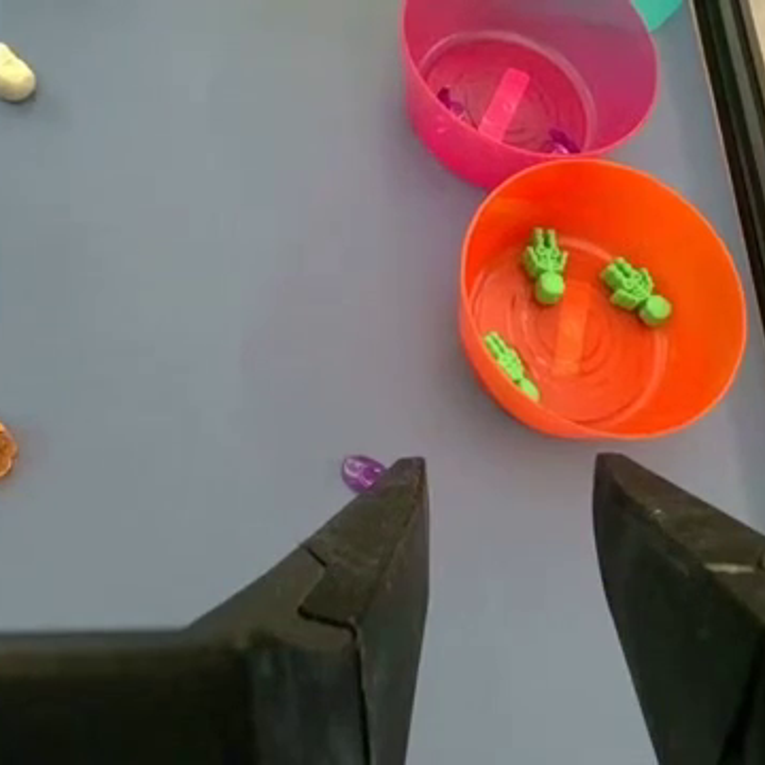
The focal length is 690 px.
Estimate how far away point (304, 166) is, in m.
0.305
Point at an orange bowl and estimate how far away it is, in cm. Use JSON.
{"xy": [630, 379], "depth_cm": 30.4}
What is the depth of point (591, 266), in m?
0.317
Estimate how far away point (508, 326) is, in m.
0.296
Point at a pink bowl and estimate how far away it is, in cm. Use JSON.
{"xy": [532, 71], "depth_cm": 34.7}
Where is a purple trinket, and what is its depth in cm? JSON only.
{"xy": [362, 464], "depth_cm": 26.8}
